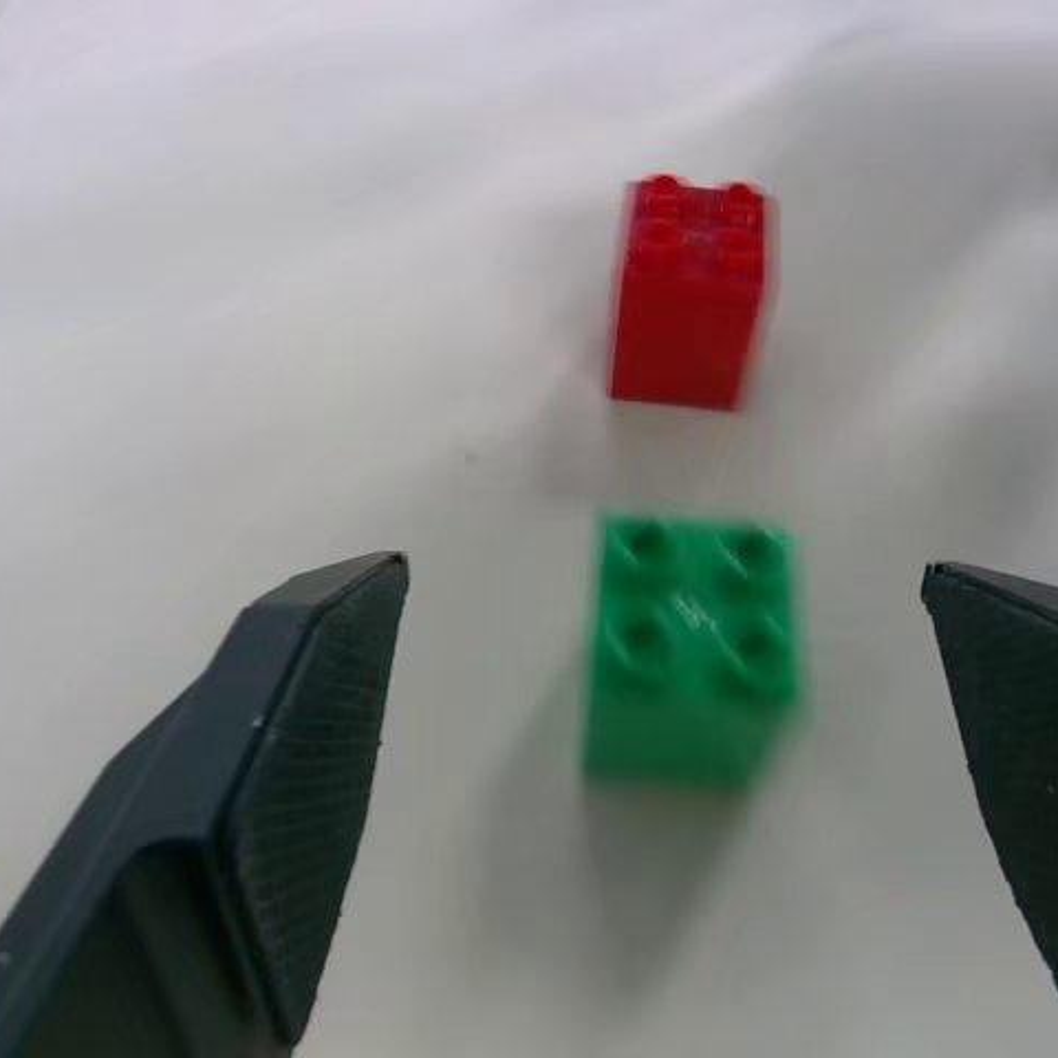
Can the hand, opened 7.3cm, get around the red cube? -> Yes.
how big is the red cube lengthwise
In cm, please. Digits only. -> 4.8
